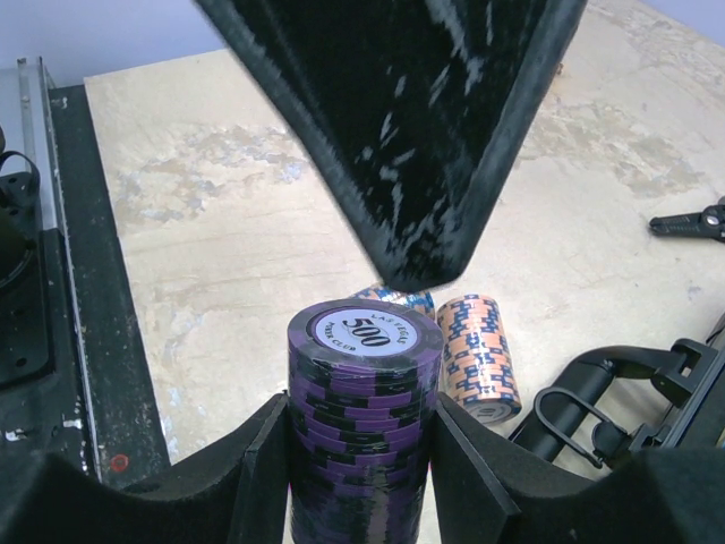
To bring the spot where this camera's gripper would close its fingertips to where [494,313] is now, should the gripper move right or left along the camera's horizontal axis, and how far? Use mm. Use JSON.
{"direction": "right", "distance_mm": 80}

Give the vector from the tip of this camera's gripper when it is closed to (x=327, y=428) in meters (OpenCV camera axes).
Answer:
(-0.008, -0.001, -0.032)

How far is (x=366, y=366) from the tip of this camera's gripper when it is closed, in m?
0.041

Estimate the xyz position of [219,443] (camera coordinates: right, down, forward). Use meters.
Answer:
(-0.028, 0.033, 0.095)

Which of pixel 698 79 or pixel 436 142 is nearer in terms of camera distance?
pixel 436 142

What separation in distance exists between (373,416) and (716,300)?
1.135ft

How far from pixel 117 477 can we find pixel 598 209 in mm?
396

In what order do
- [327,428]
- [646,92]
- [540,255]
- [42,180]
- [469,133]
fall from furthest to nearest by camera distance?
[646,92] > [42,180] > [540,255] > [327,428] > [469,133]

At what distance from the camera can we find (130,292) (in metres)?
0.351

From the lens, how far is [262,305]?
341 millimetres

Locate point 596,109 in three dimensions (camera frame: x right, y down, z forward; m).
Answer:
(0.239, -0.166, 0.498)

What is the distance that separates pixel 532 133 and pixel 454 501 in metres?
0.444

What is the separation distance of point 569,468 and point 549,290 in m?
0.131

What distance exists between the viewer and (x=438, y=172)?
0.066 m

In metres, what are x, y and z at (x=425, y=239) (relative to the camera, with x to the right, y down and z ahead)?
(0.009, -0.005, 0.071)

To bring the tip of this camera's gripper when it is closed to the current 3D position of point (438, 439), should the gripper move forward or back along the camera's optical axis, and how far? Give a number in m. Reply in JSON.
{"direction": "back", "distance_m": 0.036}

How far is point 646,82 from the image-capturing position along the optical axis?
0.534 m

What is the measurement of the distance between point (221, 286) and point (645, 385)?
0.287 m

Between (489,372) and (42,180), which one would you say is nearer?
(489,372)

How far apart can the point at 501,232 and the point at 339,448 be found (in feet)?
0.999

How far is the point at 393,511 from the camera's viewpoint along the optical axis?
123 mm

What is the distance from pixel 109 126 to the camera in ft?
1.537

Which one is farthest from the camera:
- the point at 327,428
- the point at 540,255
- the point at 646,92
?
the point at 646,92

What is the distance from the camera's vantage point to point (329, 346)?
0.116 m

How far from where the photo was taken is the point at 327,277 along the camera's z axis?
35.7cm

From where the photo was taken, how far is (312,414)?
115 millimetres

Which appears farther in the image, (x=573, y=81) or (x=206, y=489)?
(x=573, y=81)
